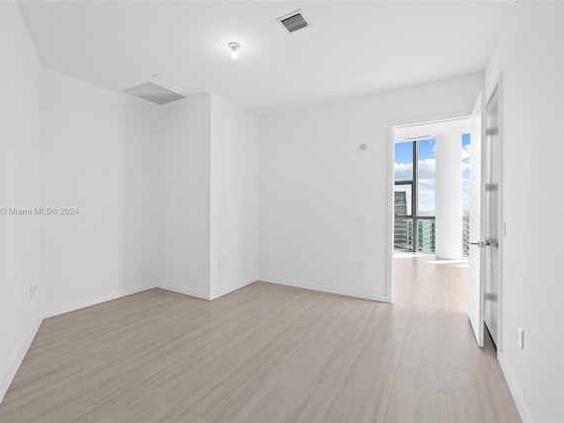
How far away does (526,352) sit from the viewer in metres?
1.74

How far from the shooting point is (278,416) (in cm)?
171

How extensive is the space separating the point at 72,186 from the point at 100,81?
49.8 inches

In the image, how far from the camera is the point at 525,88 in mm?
1812

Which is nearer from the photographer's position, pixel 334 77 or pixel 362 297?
pixel 334 77

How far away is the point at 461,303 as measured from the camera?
372 cm

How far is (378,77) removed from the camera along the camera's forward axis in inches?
131

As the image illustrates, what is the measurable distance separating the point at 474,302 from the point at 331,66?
2703 millimetres

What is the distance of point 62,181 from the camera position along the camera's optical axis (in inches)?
125

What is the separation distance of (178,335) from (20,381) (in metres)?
1.14

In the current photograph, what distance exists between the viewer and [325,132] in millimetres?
4196

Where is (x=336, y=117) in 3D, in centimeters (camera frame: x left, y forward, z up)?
(-75, 411, 130)

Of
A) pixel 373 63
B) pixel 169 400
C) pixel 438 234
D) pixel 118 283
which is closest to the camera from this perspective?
pixel 169 400

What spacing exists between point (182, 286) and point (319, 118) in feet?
10.1

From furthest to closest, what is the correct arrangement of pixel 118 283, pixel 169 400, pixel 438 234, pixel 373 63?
pixel 438 234, pixel 118 283, pixel 373 63, pixel 169 400

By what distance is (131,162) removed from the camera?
3.93 m

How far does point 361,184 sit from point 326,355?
2278mm

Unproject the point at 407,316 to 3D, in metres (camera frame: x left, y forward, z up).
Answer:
(-1.38, 3.29, -1.15)

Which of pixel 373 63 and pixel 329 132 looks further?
pixel 329 132

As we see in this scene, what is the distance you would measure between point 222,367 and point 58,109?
10.6ft

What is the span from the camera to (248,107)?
14.2 ft

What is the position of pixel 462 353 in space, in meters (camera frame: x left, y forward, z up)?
(-1.47, 2.46, -1.16)

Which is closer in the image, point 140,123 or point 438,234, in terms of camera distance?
point 140,123
